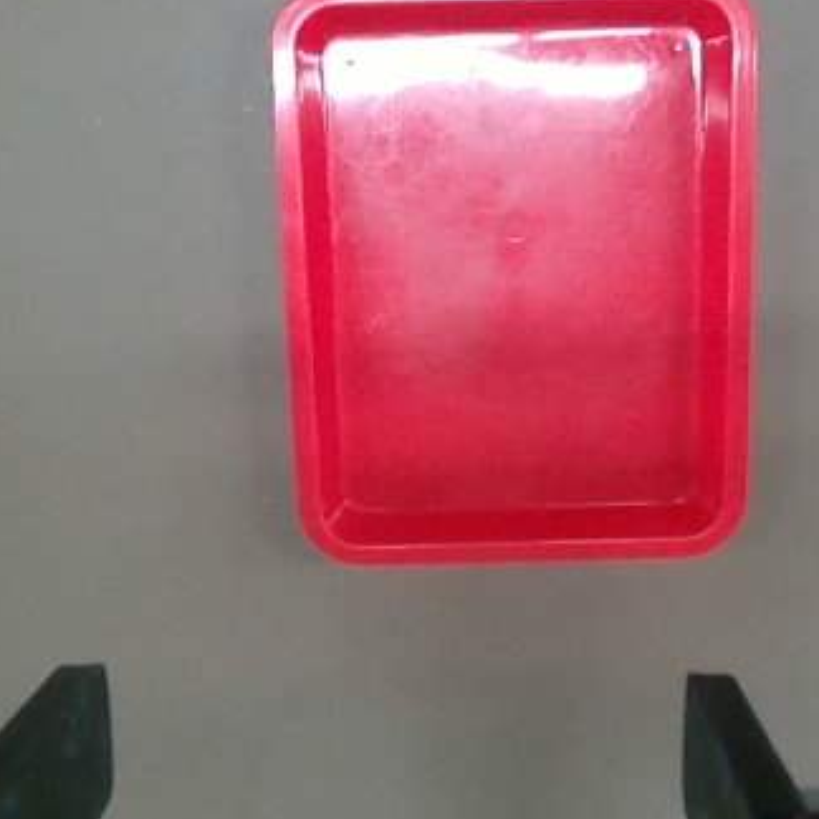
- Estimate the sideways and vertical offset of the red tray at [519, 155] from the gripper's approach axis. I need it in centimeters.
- right by 4.3 cm / up by 11.8 cm
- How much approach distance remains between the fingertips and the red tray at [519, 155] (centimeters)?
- approximately 42.1 cm
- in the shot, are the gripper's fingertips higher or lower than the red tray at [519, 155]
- lower
